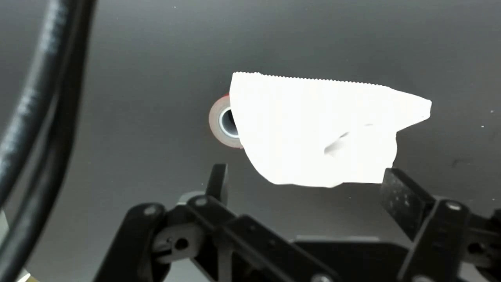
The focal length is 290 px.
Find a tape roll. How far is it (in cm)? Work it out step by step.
Position in the image: (215, 126)
Edge pixels: (216, 101), (229, 146)
Apparent size = √((229 - 216)² + (146 - 101)²) = 47 px
Actual size ≈ 4.6 cm
Distance from the camera = focal length × actual size / apparent size = 290 × 4.6 / 47 = 28.4 cm
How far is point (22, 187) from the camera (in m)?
0.392
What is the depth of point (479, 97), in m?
0.241
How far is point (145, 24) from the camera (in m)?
0.274
